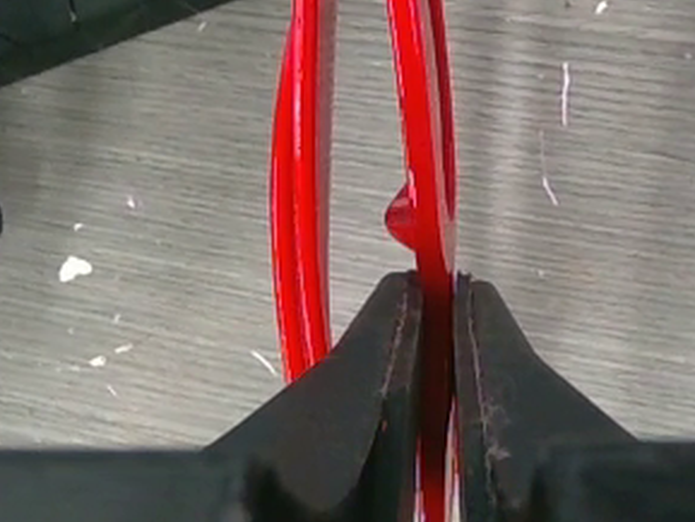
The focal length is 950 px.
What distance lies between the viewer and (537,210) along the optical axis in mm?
252

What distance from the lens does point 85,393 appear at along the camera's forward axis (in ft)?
0.967

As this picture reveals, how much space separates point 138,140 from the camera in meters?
0.282

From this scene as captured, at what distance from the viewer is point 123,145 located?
0.930 ft

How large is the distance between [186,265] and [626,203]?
0.127m

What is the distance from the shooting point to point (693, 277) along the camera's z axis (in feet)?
0.796

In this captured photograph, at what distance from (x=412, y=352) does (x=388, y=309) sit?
0.018 meters

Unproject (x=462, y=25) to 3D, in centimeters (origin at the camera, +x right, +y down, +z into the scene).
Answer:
(3.2, -6.4, 25.2)

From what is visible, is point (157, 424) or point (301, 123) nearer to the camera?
point (301, 123)

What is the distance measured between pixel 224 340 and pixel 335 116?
2.84 inches

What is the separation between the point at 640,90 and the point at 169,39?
135mm

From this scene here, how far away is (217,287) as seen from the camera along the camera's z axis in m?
0.280

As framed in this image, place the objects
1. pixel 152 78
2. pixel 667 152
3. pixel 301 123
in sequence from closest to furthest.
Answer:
pixel 301 123, pixel 667 152, pixel 152 78

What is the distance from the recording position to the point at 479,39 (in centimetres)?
25.2

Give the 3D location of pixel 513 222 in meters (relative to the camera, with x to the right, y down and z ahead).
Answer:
(0.045, -0.011, 0.254)

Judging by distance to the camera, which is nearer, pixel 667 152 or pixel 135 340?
pixel 667 152

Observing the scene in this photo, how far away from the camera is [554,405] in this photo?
0.301 feet
